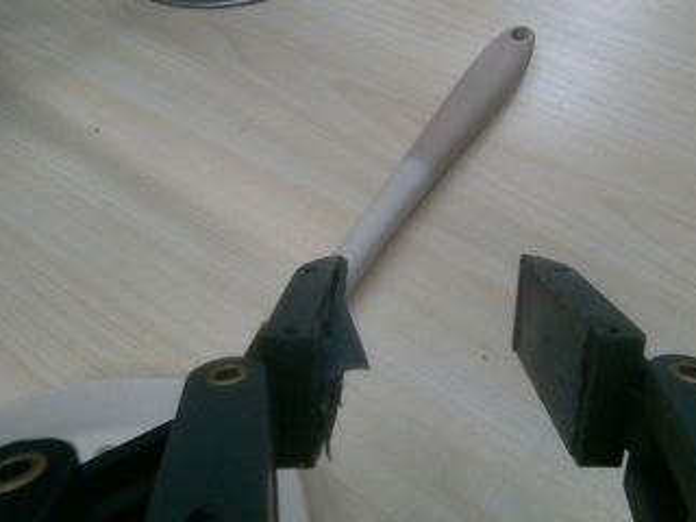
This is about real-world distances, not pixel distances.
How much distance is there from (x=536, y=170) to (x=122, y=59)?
0.728ft

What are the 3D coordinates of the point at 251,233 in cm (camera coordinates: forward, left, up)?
(20.1, 4.0, 1.1)

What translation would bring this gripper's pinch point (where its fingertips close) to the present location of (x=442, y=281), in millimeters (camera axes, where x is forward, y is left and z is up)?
(73, -19, -2)

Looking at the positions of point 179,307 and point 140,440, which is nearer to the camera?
point 140,440

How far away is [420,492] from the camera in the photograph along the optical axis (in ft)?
0.486

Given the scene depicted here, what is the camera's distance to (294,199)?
209 millimetres

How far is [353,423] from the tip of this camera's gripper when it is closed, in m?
0.071

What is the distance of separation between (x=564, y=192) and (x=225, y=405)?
185 millimetres

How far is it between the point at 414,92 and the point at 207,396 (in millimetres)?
208

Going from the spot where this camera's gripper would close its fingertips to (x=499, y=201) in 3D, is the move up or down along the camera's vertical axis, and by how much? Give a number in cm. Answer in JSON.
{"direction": "up", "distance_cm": 3.3}

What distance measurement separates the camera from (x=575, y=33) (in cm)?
25.4

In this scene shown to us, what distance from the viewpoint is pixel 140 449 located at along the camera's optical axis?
0.066 m

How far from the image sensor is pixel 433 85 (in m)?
0.239

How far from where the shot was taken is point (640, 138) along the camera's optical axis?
21.5 centimetres

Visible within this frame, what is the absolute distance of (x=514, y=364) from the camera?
0.545ft

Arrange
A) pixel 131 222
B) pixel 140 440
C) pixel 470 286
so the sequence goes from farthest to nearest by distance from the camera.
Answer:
pixel 131 222 → pixel 470 286 → pixel 140 440

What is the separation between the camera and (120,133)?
0.769ft

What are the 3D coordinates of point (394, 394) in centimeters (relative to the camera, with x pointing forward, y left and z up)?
(16.4, -1.7, -4.7)

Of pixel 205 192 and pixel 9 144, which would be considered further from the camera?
pixel 9 144

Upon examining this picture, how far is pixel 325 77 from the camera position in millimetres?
247

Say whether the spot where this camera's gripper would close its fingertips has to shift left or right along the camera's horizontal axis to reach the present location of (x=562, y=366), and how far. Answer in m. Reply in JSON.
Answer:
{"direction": "right", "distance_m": 0.018}

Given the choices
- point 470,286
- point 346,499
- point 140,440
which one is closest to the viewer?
point 140,440

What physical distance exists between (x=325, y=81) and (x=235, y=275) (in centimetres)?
11.7

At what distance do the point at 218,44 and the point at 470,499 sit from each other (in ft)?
0.827

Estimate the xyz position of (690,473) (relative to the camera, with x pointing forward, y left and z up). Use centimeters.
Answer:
(5.0, -3.9, -2.4)

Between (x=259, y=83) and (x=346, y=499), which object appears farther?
(x=259, y=83)

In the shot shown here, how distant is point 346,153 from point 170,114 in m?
0.091
